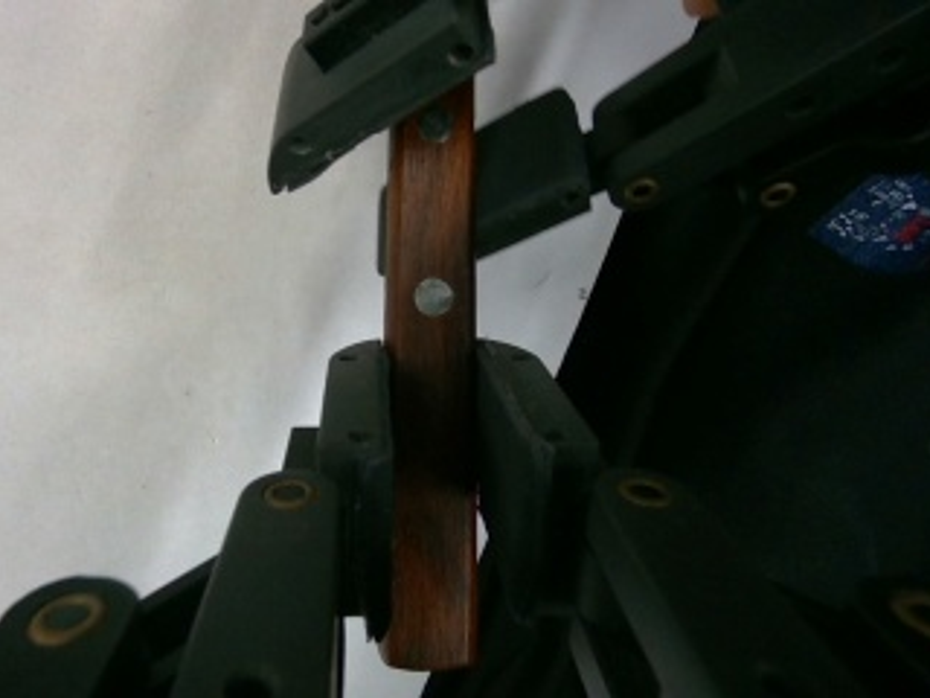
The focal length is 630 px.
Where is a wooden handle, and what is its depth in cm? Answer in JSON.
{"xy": [431, 260], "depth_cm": 8.4}
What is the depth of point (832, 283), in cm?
19.0
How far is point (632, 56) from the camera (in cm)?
16.8
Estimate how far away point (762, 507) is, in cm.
20.3
